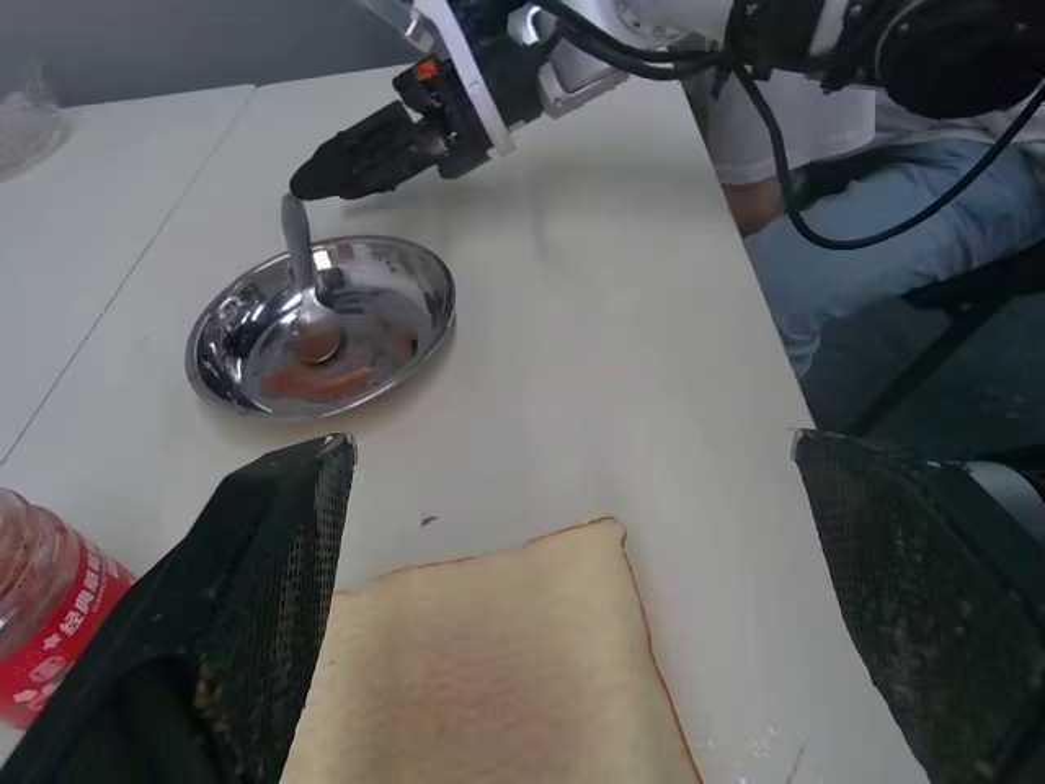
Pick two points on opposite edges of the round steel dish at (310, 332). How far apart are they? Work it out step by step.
True span ≈ 13.8 cm
Opposite edges: (188, 376), (453, 283)
Apparent span = √((453 - 188)² + (376 - 283)²) = 281 px
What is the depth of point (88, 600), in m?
0.212
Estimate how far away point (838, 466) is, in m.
0.088
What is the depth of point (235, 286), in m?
0.354
